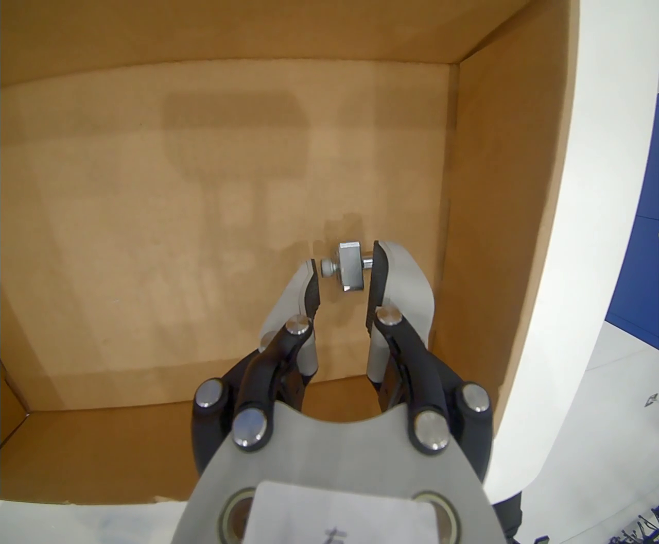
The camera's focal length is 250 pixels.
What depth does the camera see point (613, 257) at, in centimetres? Depth: 20.5 cm.
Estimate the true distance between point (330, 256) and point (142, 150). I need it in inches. Roughly 4.4 in.
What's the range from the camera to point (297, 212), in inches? About 5.4 in.
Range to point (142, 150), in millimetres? Point (142, 150) sits about 113 mm away.
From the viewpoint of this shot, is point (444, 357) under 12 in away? yes
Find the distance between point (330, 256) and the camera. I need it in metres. Depth: 0.150 m.
